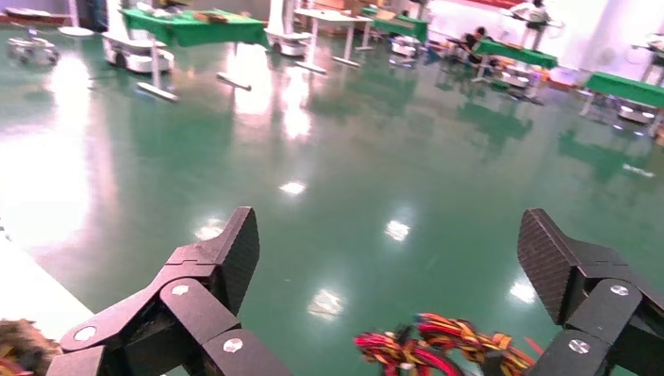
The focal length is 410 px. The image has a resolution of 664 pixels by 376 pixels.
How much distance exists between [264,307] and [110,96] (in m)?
2.55

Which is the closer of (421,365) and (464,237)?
(421,365)

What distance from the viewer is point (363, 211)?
238.0 centimetres

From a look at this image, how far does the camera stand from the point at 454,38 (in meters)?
6.26

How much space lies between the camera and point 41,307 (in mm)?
759

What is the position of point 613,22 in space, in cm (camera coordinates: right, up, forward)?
(382.1, 225.7, 532.1)

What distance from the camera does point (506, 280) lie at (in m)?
1.98

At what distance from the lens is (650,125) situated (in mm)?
4686

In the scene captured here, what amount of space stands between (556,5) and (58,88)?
595.7cm

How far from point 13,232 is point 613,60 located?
6672mm

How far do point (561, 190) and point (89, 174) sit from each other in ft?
10.30

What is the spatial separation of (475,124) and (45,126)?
11.426ft

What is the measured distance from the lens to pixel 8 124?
109.58 inches

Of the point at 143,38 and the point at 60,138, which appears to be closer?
the point at 60,138

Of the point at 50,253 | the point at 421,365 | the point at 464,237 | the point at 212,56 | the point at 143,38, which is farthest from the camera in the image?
the point at 212,56

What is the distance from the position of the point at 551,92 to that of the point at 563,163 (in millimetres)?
2405

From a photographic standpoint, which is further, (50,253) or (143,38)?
(143,38)

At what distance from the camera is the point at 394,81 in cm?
485.5

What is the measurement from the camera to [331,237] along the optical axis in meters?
2.13

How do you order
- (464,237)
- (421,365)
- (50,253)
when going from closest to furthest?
(421,365)
(50,253)
(464,237)

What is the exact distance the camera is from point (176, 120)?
3.15 m

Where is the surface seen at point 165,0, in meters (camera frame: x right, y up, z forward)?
(-1.868, 2.116, 4.797)

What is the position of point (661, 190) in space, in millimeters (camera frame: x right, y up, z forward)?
(2754, -23, 3221)
